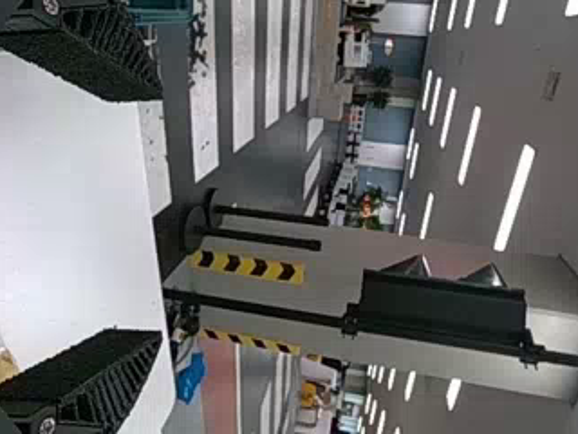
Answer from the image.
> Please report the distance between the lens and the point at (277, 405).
702.6 centimetres
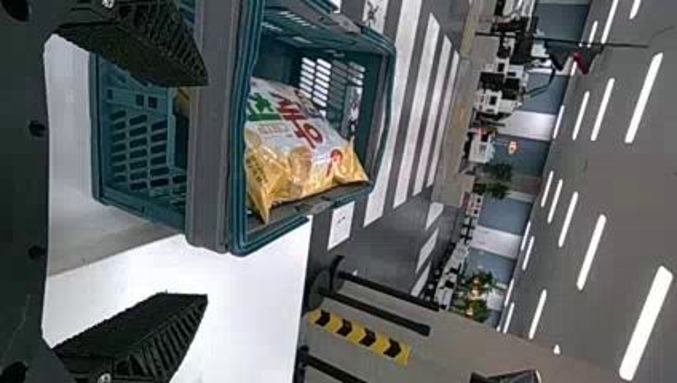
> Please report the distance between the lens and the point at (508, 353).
259.7 centimetres
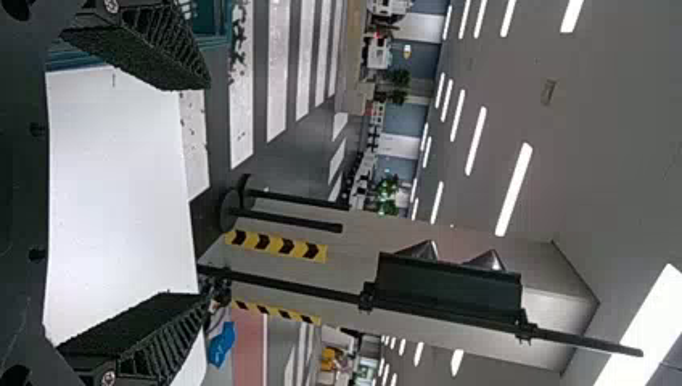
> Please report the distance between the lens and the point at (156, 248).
61.3 centimetres
